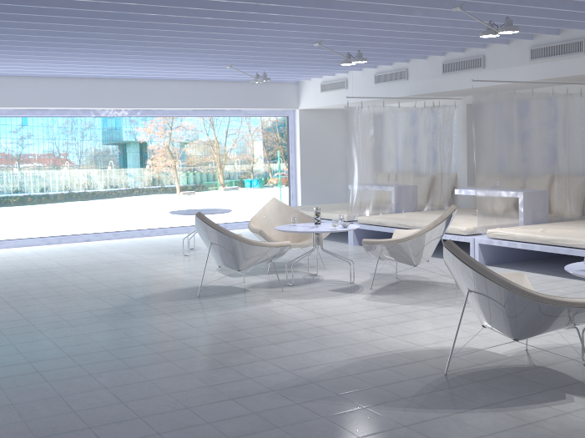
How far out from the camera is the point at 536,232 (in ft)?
24.8

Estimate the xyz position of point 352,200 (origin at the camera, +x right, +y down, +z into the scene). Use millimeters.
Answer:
(797, -248, 9957)

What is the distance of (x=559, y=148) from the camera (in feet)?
28.5

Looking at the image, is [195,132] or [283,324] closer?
[283,324]

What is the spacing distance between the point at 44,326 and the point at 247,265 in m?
1.89

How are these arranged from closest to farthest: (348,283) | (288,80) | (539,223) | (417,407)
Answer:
(417,407)
(348,283)
(539,223)
(288,80)

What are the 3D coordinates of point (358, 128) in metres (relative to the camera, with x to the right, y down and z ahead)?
(0.87, -1.21, 9.86)

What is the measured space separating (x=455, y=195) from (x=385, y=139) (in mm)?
1632

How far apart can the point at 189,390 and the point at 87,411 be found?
0.58 metres

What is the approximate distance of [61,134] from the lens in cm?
1230

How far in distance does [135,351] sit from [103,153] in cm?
848

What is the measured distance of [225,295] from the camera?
663cm

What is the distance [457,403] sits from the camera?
377 cm

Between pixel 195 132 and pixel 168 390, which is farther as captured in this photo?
pixel 195 132

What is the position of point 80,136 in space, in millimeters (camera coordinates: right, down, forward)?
(-3644, -1419, 12480)

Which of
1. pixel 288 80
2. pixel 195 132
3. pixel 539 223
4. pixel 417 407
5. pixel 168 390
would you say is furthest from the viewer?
pixel 195 132

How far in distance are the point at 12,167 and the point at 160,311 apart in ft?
23.2

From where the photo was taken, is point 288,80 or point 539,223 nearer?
point 539,223

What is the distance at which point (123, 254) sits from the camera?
9.56 m

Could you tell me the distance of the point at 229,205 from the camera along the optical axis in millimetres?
14086

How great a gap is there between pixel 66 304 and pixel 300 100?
715 cm

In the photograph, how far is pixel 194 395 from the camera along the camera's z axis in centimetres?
392

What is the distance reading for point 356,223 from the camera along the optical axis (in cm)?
993
